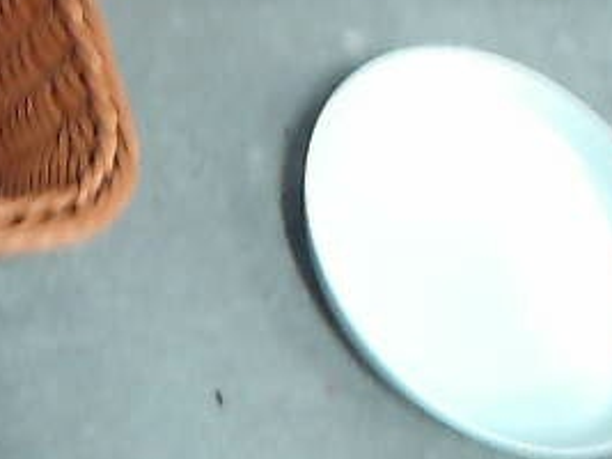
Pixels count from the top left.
please estimate depth for the surface at (393, 104)
Report lengths in cm. Round it. Answer in JSON.
=> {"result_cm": 45}
How far off is the surface at (491, 33) from the basket at (40, 180) in cm? Round it. Answer in JSON.
=> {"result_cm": 27}
How far away does the basket at (40, 180) sit from the point where this was shot in cm? Round it. Answer in JSON.
=> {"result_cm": 32}
Is it the case that the surface at (131, 60) lies farther from the camera than the surface at (56, 216)? Answer in JSON.
=> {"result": true}
